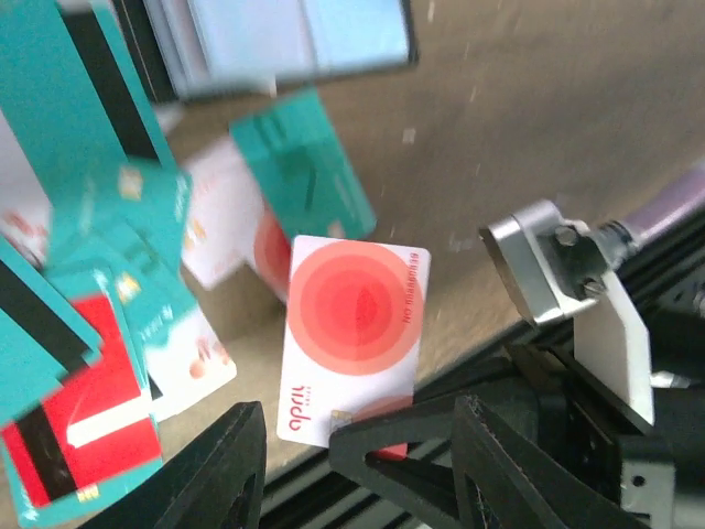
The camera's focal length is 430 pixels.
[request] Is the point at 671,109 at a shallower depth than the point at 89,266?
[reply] no
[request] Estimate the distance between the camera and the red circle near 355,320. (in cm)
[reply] 16.8 centimeters
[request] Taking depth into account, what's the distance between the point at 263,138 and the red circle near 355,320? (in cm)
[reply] 11.3 centimeters
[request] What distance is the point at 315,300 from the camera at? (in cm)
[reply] 16.4 centimeters
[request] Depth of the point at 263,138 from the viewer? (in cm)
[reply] 22.2 centimeters
